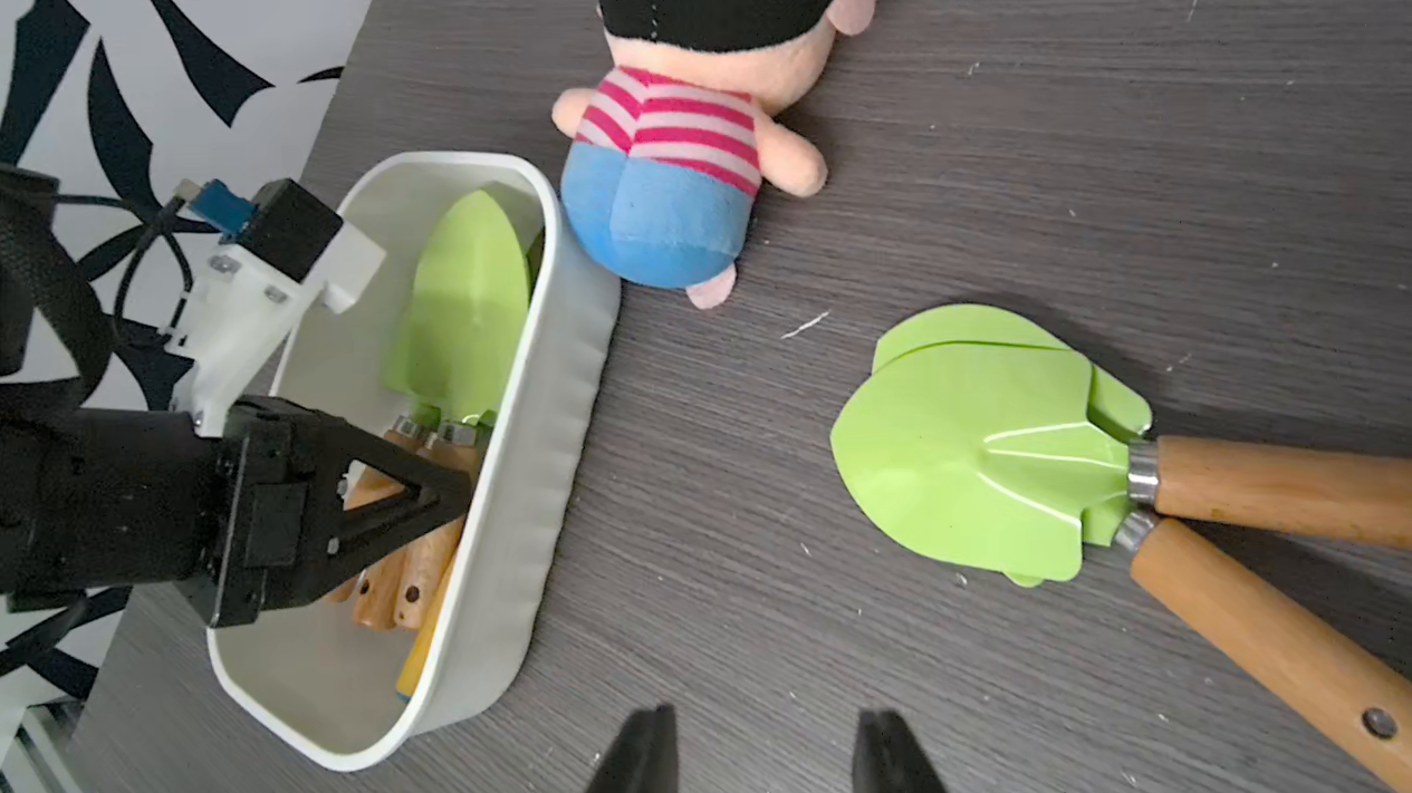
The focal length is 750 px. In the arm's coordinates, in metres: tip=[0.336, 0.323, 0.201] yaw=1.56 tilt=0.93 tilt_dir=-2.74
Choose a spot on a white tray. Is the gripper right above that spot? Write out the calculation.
White tray: at (307, 667)
Where the gripper would land: (1051, 672)
Gap right in the image: about -0.323 m
Gap up in the image: about -0.005 m
Image right, in the arm's axes = (cos(yaw), sin(yaw)) = (cos(1.56), sin(1.56)) = (0.011, 1.000)
Image up, in the arm's axes = (-sin(yaw), cos(yaw)) = (-1.000, 0.011)
Move = gap right * image right + gap up * image up = -0.323 * (0.011, 1.000) + (-0.005) * (-1.000, 0.011) = (0.001, -0.323) m
Goal = tip + move = (0.336, 0.323) + (0.001, -0.323) = (0.337, 0.000) m
Length of the move = sqrt(0.001^2 + (-0.323)^2) = 0.323 m
Lined up (within 0.02 m)? 0.323 >= 0.02, so no
